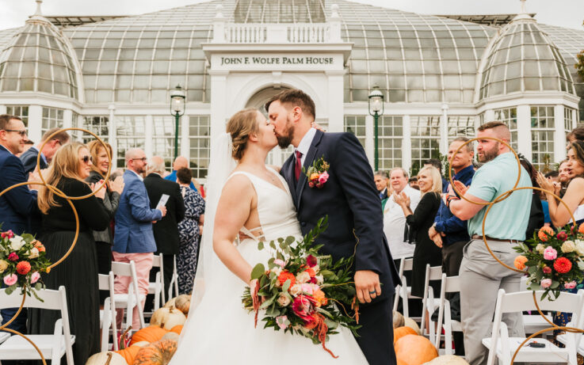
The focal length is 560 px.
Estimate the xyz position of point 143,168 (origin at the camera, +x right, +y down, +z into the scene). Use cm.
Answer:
(-199, -19, 753)

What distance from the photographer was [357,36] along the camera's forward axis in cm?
2468

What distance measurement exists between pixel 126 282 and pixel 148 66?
1840 cm

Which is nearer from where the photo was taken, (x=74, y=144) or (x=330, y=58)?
(x=74, y=144)

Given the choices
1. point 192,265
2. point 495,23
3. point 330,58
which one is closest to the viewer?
point 192,265

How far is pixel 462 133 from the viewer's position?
2225cm

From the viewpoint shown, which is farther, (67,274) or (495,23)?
(495,23)

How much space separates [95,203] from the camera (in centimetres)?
469

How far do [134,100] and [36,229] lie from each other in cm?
1865

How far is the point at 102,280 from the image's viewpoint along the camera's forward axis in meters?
5.38

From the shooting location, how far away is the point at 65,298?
13.0ft

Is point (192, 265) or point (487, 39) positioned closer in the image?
point (192, 265)

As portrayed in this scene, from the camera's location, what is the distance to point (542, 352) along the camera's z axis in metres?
3.86

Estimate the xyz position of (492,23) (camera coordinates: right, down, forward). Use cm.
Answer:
(1066, -847, 3008)

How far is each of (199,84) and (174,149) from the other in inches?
116

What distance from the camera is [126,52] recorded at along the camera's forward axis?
24158 mm

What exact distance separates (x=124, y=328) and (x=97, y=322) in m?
1.51

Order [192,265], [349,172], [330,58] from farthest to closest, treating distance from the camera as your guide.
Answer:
[330,58] > [192,265] > [349,172]

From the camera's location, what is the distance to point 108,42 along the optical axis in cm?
2458

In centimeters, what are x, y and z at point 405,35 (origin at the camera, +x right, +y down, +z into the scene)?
(500, -651, 2493)

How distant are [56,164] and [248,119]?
2.17 metres

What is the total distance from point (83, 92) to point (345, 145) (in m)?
22.0

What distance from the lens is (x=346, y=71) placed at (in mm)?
23168
